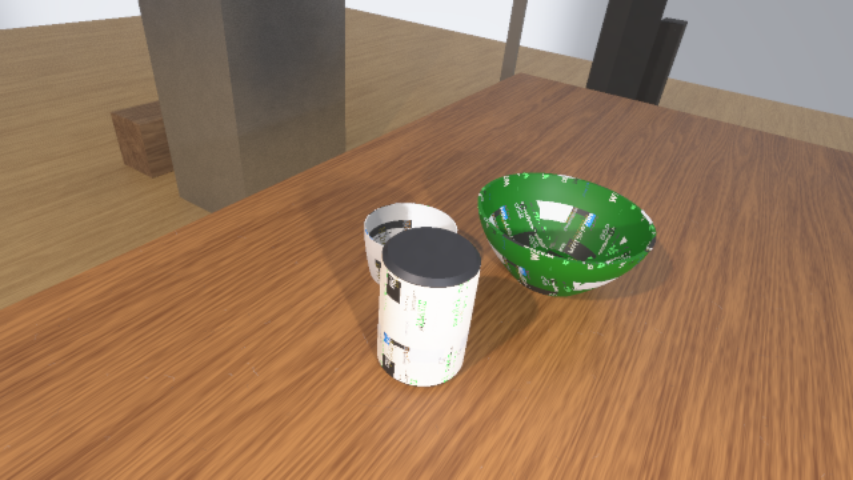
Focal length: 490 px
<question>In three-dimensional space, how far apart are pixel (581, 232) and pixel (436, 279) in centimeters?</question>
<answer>~28.9 centimetres</answer>
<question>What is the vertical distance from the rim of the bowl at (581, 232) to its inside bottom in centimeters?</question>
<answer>~7.2 centimetres</answer>
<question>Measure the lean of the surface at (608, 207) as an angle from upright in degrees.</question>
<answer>~22°</answer>
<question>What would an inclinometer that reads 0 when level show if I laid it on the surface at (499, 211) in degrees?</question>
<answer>~60°</answer>
